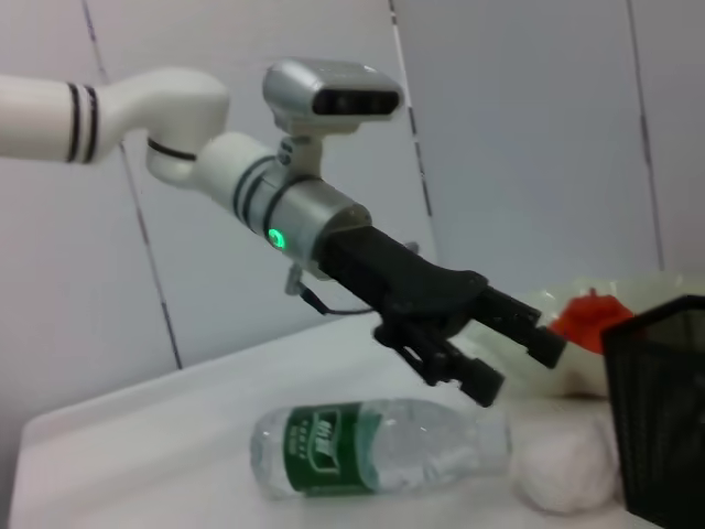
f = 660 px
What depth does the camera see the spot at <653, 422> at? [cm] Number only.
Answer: 34.3
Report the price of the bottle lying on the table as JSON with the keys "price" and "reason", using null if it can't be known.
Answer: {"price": null, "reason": "The photo doesn't show what the bottle cost."}
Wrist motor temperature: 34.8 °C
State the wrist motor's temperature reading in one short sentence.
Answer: The wrist motor's temperature reads 34.8 °C.
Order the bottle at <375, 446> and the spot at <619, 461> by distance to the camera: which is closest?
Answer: spot at <619, 461>
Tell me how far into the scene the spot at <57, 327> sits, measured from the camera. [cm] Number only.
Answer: 84.3
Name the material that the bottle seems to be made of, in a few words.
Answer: Clear, thin plastic
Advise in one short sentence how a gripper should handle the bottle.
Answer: Grip it gently around the middle so that its thin sides don't get crushed.
